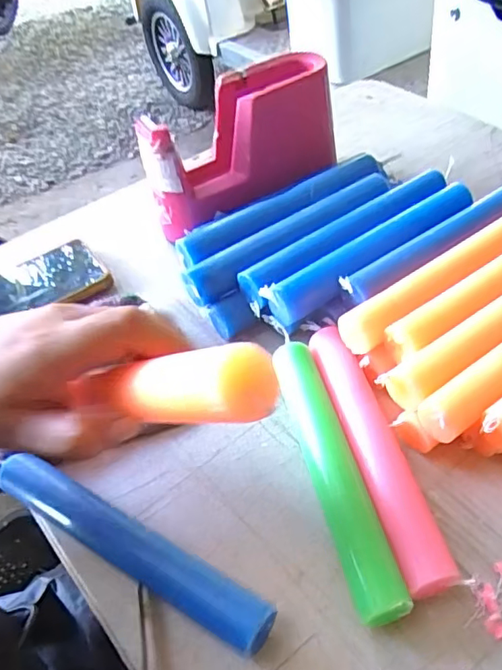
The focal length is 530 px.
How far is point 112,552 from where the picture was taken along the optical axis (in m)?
0.303

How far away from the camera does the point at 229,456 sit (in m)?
0.348

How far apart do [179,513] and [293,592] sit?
0.091 m

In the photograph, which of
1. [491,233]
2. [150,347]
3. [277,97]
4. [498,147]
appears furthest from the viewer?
[498,147]

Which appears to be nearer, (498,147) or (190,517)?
(190,517)

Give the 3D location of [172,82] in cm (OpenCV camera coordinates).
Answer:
(-31.8, -106.5, 266.0)

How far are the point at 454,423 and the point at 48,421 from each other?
8.09 inches

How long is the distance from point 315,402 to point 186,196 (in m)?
0.227

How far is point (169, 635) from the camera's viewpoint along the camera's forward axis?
270 mm

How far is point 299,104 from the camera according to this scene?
51.9 centimetres

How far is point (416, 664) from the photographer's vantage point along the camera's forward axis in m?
0.233

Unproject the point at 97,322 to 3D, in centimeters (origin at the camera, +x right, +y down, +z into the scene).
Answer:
(-6.3, -0.3, 24.0)

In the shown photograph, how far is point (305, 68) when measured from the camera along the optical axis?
0.513 m

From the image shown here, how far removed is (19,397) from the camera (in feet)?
0.796

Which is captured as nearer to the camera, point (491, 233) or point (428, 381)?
point (428, 381)

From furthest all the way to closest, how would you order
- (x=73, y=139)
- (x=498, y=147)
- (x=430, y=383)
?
(x=73, y=139) → (x=498, y=147) → (x=430, y=383)

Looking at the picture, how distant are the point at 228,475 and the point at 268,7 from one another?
2.274 m

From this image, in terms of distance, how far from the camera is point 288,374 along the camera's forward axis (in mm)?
370

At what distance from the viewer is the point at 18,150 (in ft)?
7.930

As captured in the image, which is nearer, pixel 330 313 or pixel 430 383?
pixel 430 383

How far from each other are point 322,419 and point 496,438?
113 millimetres

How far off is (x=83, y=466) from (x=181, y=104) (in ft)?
8.355

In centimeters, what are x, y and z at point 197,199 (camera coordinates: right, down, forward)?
(-4.2, -11.0, 49.4)
